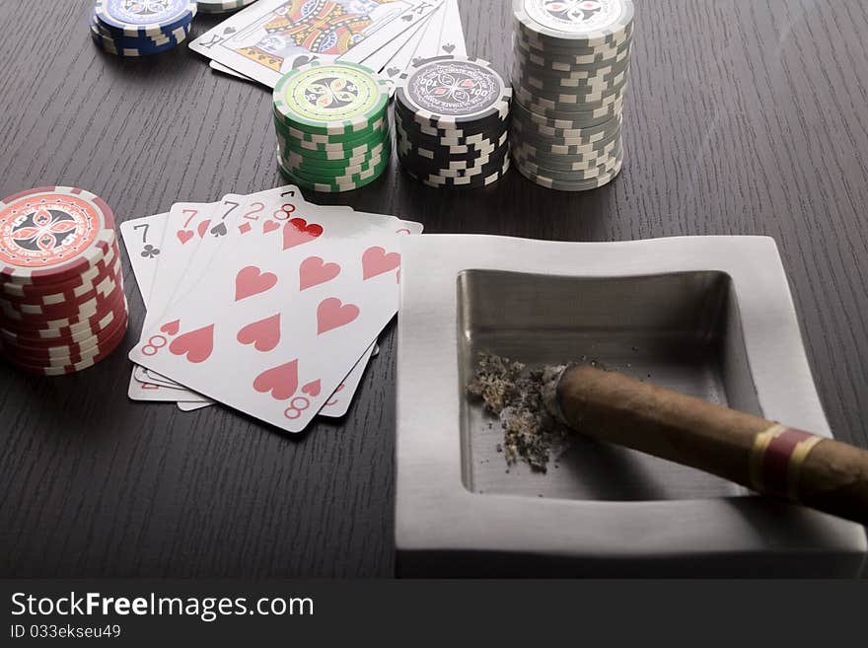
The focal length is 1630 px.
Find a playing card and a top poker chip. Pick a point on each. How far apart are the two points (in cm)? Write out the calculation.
Playing card: at (280, 318), depth ≈ 52.4 cm
Top poker chip: at (454, 92), depth ≈ 55.8 cm
Offset in the image plane ≈ 9.6 cm
Depth offset = 55.8 − 52.4 = 3.4 cm
Distance = √(offset in the image plane² + depth offset²) = √(9.6² + 3.4²) = 10.2 cm
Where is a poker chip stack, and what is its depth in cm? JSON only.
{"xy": [453, 122], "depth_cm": 54.6}
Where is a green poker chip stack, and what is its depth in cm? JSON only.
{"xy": [331, 126], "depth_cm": 54.8}
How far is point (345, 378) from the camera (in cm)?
50.5
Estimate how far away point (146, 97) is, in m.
0.600
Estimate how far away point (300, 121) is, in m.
0.549
